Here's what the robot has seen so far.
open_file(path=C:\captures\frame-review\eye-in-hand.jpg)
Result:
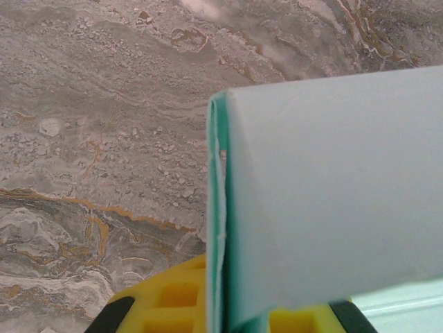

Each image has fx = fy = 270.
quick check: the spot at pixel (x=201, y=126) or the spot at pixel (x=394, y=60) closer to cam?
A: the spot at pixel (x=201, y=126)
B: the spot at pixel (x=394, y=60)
A
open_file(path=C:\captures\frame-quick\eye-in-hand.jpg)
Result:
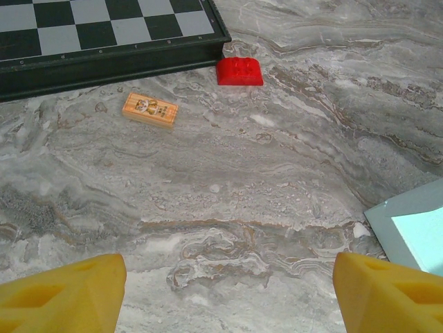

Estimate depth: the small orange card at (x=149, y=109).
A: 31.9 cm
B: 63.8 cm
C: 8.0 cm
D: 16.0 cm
A
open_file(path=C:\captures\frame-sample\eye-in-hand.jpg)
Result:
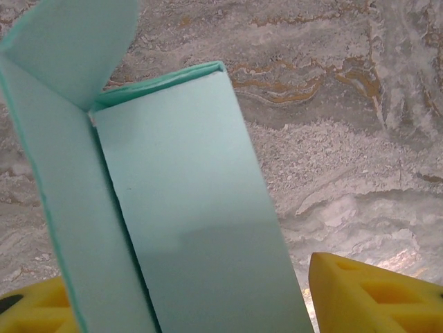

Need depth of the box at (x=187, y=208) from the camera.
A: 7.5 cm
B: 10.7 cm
A
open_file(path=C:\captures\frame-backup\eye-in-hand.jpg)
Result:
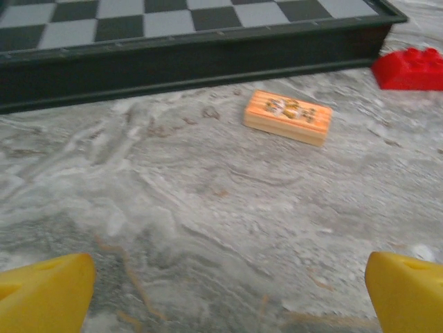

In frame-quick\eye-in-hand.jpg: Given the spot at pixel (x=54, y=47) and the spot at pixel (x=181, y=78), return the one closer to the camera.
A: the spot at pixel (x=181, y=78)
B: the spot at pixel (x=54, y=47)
B
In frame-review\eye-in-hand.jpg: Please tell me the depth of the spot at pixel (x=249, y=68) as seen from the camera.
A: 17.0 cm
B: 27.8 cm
A
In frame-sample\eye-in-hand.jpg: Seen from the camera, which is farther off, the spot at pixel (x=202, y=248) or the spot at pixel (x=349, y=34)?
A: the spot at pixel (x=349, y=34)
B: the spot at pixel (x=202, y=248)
A
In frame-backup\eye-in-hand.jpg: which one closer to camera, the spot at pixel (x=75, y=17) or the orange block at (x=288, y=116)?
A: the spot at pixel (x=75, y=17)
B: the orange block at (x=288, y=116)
B
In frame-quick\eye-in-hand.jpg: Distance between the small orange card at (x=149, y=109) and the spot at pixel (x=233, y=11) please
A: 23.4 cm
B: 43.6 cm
A
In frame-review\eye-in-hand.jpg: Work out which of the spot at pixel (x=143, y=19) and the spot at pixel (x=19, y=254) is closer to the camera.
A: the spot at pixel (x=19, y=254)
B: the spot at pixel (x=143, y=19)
A
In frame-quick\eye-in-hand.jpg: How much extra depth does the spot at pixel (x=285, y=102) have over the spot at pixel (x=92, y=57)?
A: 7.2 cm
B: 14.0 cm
A
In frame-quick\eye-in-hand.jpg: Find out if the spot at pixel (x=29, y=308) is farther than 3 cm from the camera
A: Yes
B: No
A
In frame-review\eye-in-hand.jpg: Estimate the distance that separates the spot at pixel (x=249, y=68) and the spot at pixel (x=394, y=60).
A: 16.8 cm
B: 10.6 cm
B
